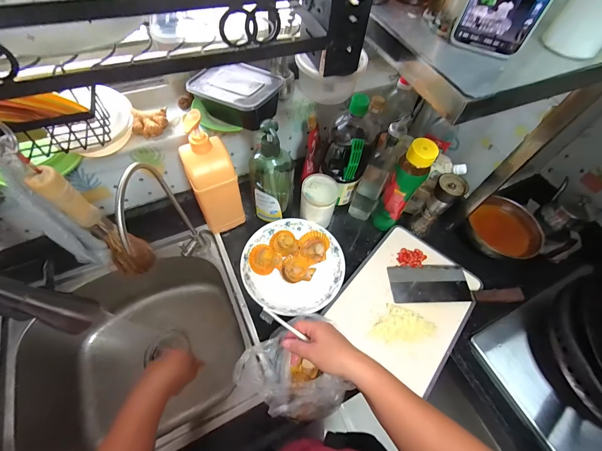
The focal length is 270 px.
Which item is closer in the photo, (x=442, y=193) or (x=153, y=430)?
(x=153, y=430)

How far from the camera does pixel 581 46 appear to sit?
30.2cm

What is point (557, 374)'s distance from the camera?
50.6 centimetres

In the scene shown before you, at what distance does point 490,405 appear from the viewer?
1.690 ft

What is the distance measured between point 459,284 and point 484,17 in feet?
1.634

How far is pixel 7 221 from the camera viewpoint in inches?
20.46

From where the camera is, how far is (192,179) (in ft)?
1.689

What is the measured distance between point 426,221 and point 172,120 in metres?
0.598

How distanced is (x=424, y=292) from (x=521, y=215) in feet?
1.081

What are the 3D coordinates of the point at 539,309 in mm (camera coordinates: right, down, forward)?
(494, 173, 562)

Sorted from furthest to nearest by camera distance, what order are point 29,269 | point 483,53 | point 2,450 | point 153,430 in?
point 29,269, point 2,450, point 153,430, point 483,53

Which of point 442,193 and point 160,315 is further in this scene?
point 160,315

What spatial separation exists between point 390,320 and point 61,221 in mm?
555

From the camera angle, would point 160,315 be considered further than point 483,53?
Yes

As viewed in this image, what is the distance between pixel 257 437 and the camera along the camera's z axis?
0.481 m

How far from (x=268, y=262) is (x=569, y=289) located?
603 mm

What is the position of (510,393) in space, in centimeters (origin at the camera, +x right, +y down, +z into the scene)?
(40.5, 32.6, 52.5)

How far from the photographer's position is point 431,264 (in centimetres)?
62.5

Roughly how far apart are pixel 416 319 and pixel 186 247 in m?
0.513

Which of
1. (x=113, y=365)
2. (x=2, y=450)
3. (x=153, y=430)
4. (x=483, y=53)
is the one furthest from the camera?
(x=113, y=365)

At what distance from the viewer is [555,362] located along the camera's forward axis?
0.503 metres

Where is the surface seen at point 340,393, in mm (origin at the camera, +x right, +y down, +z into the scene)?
(70, 296, 477)

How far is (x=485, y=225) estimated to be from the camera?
0.713 metres
